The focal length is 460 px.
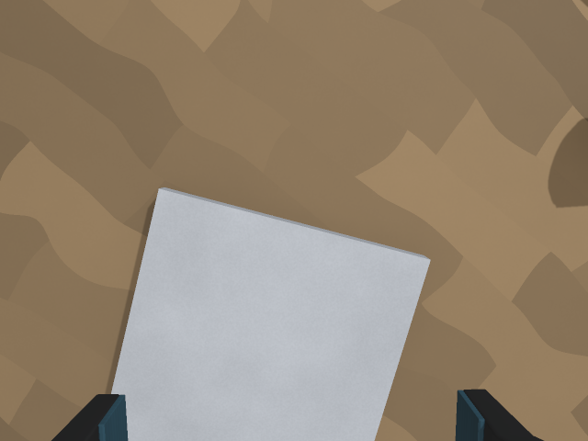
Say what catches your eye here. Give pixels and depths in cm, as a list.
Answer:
- tile (261, 327): 16.8 cm

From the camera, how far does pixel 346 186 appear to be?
0.171 metres

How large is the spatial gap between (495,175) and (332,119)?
0.065 meters

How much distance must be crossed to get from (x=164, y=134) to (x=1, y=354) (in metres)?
0.105

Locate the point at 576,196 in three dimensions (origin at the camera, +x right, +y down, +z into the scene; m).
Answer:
(0.108, -0.009, 0.174)

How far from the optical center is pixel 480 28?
0.165m

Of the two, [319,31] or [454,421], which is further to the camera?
[454,421]

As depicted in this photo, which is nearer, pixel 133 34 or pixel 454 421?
pixel 133 34

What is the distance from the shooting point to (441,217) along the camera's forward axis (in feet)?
0.569

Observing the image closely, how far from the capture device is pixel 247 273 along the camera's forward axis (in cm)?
16.5

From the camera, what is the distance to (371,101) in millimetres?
167

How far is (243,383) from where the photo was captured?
0.561 ft

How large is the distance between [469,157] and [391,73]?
0.140ft

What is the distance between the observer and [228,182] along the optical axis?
0.169 m

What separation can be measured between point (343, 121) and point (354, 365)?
91 millimetres

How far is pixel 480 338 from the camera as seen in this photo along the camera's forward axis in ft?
0.592

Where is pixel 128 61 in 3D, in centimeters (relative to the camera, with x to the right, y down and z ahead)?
(-5.9, -5.7, 16.2)
